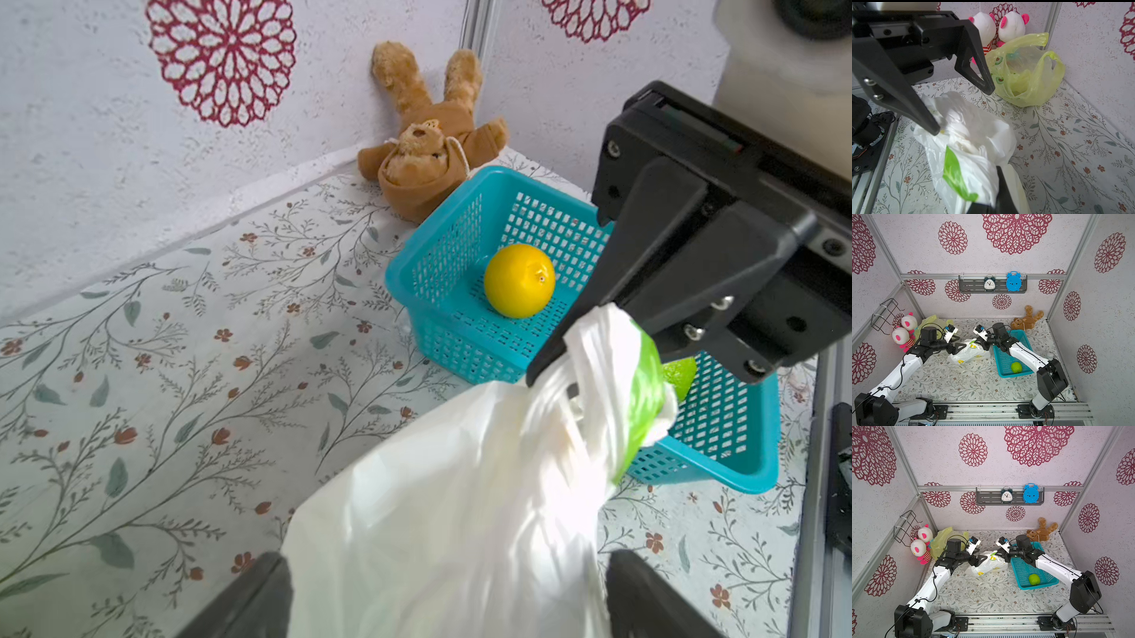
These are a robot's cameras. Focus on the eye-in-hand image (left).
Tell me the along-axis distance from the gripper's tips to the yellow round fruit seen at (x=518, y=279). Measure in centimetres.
36.2
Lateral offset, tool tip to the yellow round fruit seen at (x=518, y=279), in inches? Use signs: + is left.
-2.7
